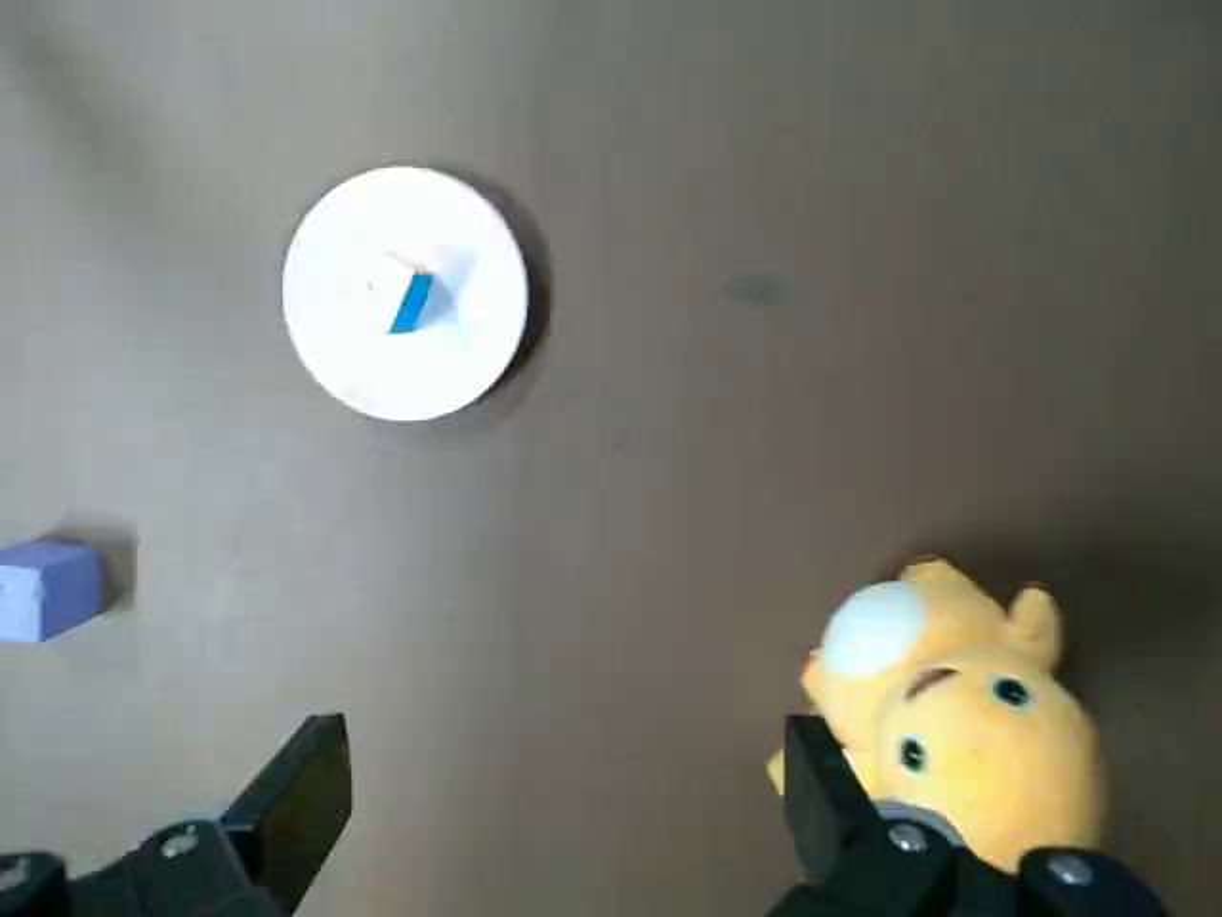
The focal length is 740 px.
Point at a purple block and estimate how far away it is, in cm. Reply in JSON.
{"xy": [42, 587], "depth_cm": 56.4}
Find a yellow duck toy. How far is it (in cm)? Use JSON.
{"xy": [967, 719], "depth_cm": 37.5}
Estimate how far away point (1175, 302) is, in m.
0.532
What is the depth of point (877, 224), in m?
0.538
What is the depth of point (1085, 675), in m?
0.576
